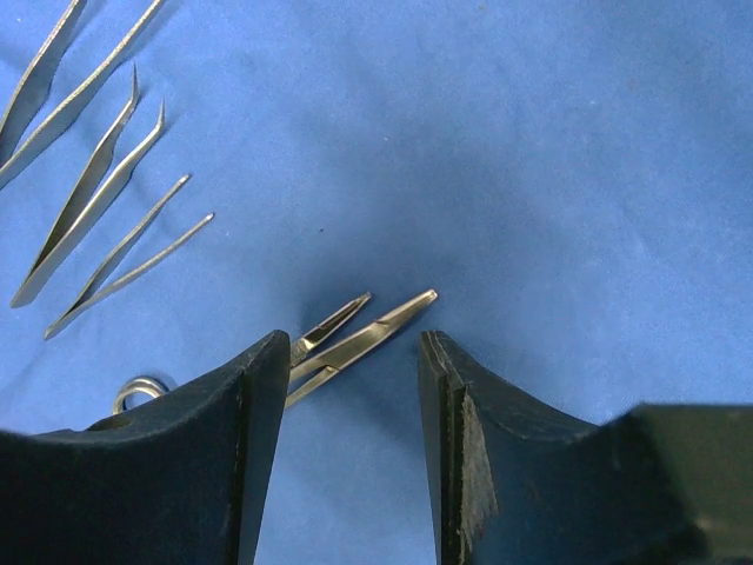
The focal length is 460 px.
The blue cloth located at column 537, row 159 lies roughly 7.7 centimeters from the fingertips.
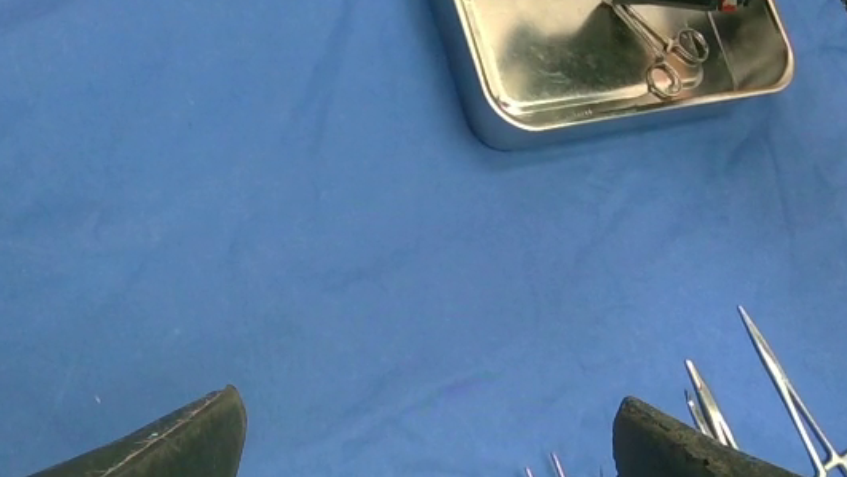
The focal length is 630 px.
The tray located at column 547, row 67 lies roughly 34.2 centimeters from the fingertips.
